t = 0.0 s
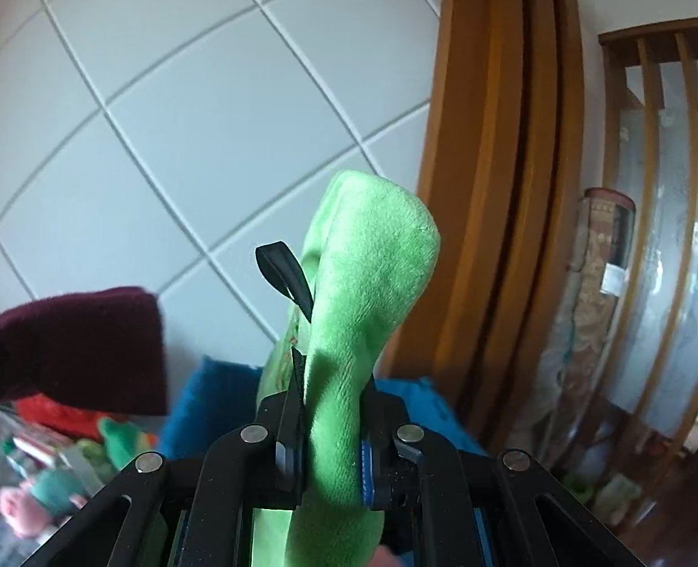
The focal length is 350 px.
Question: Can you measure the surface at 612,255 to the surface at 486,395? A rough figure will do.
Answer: 592 mm

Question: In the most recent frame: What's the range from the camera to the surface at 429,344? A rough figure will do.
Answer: 779 mm

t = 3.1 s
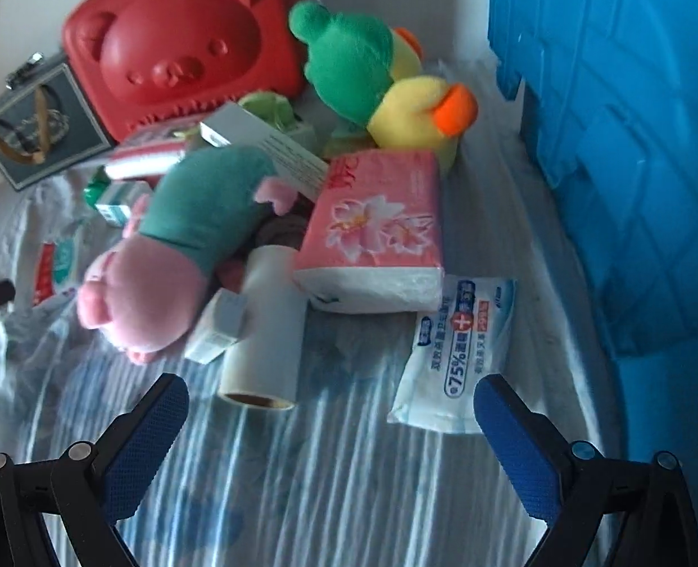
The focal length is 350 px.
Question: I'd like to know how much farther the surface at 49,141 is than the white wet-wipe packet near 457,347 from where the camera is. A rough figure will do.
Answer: 141 mm

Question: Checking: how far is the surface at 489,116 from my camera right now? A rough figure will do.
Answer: 357 mm

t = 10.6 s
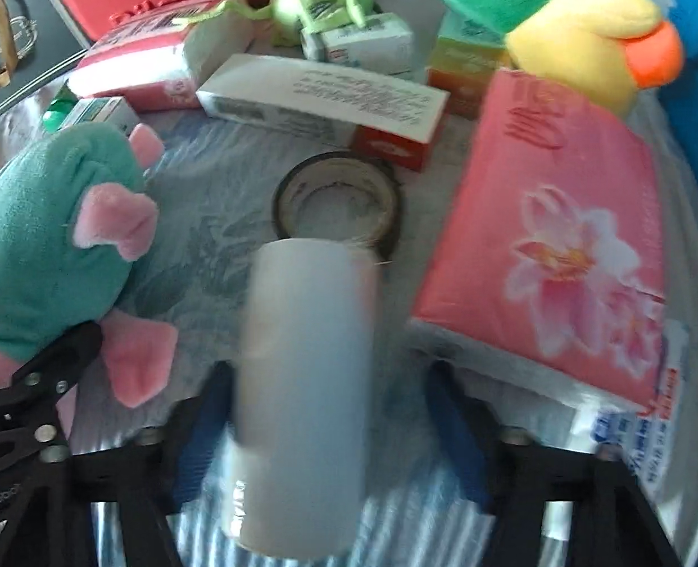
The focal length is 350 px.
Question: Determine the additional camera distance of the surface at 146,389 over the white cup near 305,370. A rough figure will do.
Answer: 34 mm

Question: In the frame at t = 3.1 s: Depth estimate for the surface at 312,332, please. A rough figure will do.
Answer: 231 mm

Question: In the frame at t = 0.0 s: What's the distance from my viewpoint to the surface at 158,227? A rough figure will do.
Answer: 635 mm

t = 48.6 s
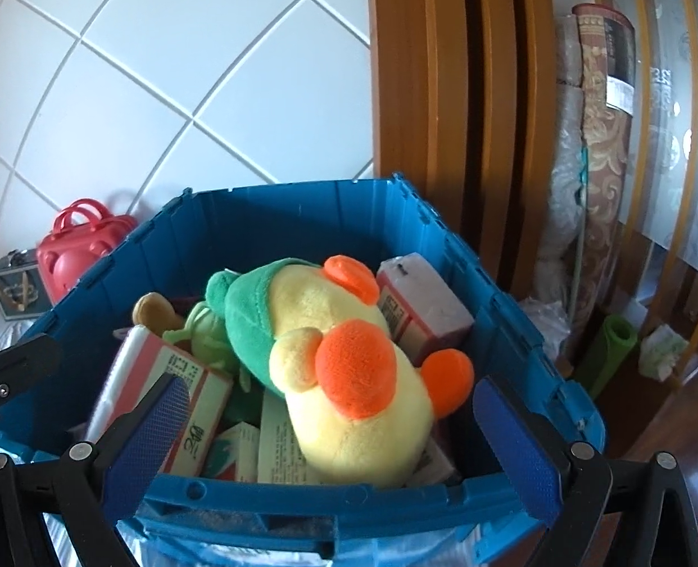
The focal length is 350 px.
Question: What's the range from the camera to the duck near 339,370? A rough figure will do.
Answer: 140 mm

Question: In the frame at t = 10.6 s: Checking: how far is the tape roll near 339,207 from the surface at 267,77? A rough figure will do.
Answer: 85 mm

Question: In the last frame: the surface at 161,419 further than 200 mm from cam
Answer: no

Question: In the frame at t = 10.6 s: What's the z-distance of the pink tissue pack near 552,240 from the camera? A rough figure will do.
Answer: 81 mm

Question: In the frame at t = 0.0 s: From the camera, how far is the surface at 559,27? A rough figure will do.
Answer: 663 mm

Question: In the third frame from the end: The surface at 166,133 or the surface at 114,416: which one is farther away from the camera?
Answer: the surface at 166,133

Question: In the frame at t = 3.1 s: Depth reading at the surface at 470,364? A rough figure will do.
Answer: 191 mm

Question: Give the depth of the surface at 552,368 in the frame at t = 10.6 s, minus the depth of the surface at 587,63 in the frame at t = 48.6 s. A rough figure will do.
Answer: -577 mm

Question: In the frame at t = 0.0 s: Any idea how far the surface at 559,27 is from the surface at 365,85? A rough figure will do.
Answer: 658 mm

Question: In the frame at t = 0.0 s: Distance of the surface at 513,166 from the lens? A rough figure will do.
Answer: 691 mm

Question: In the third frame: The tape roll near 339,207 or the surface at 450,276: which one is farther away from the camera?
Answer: the tape roll near 339,207

